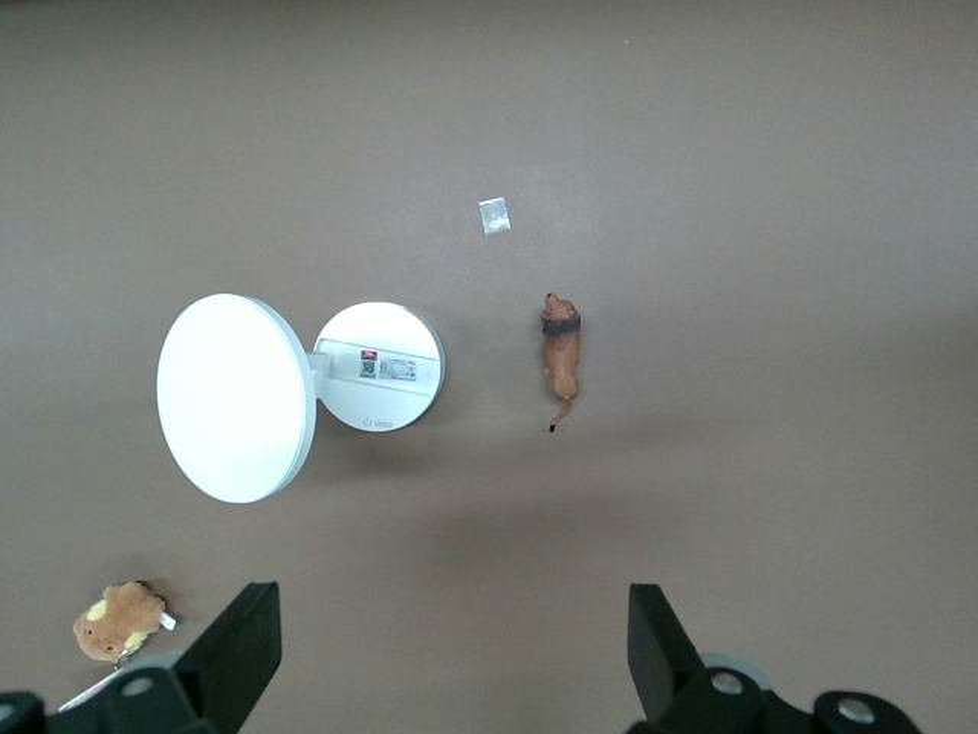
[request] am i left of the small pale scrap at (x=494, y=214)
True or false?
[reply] True
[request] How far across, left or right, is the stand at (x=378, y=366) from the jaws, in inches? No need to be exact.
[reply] Left: 4 in
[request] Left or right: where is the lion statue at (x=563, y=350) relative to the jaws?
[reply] Right
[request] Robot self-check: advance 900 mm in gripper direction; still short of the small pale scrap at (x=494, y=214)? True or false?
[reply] False
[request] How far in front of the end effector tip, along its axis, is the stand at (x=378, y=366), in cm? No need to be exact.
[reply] 38 cm
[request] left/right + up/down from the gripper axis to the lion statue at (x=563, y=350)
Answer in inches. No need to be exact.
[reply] Right: 3 in, then up: 2 in
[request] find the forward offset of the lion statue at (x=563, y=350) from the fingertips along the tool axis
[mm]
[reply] 355 mm
